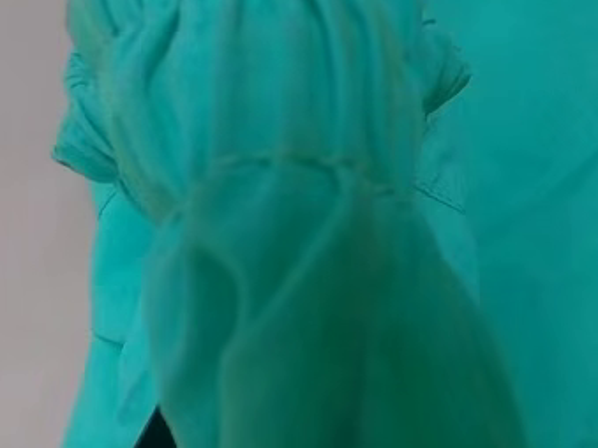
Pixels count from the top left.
How far away from the viewer does the point at column 4, row 119 sit? (Unit: millimeters)
Answer:
340 mm or so.
What depth does the camera see the point at column 304, row 351 at? (Unit: millimeters)
Answer:
It's about 65 mm away.
Is the point at column 53, row 300 more remote from the camera than the point at column 235, row 25?
Answer:
yes
Depth of the point at column 71, row 205 from the viewer? (Unit: millimeters)
Answer:
Approximately 292 mm.
